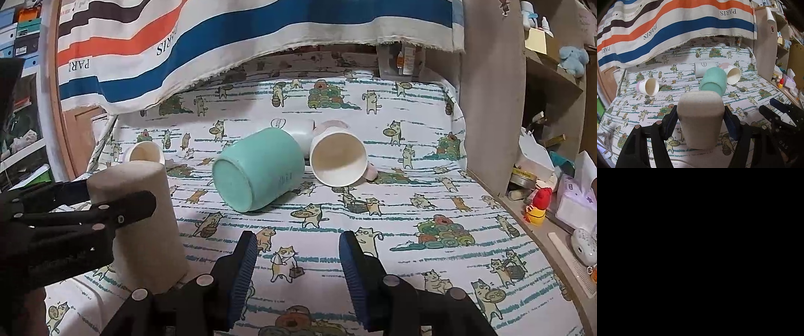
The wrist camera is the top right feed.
Query: camera-to-cat-print bed sheet at pixel (636, 103) minus camera-to-point at (703, 108)?
[a] 37.8 centimeters
[b] 10.8 centimeters
[c] 24.9 centimeters
[d] 16.4 centimeters
Result: [d]
Query: How far back from the lens is the white paper cup at pixel (650, 86)?
[a] 30.2 centimeters
[b] 52.3 centimeters
Result: [a]
Query: Out of the mint-green cup at pixel (713, 81) and the beige cup at pixel (700, 119), which is closer in?
[a] the mint-green cup
[b] the beige cup
Result: [b]
